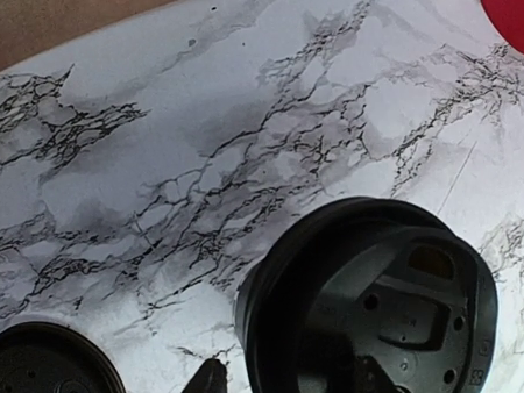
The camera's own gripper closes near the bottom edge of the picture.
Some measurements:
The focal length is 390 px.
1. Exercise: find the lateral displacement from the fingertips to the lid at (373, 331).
right by 2.2 centimeters
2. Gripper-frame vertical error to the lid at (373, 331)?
up by 0.7 centimeters
